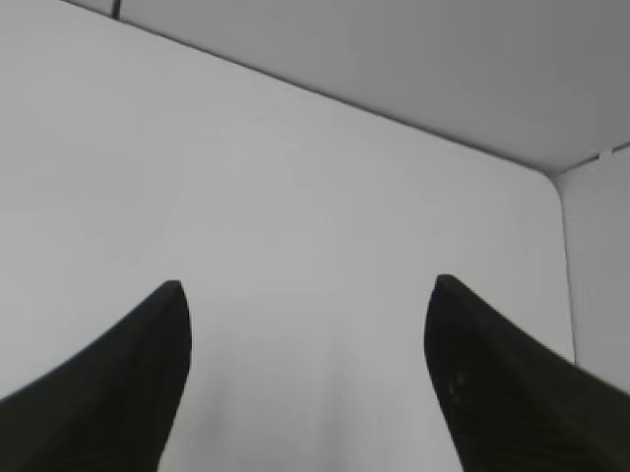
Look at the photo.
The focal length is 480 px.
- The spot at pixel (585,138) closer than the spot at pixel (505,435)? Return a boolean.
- false
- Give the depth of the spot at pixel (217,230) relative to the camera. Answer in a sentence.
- From where the picture was taken, the spot at pixel (217,230) is about 30.2 cm away.
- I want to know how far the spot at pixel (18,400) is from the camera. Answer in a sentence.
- The distance between the lens and the spot at pixel (18,400) is 7.0 cm.
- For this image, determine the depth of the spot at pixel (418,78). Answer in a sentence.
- The distance between the lens and the spot at pixel (418,78) is 33.8 cm.
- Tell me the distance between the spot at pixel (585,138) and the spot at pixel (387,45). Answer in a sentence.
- The segment joining the spot at pixel (585,138) and the spot at pixel (387,45) has a length of 19.5 cm.
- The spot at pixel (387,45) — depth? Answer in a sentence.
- The scene depth at the spot at pixel (387,45) is 30.9 cm.
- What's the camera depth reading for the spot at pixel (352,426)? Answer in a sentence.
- The z-distance from the camera to the spot at pixel (352,426) is 30.3 cm.
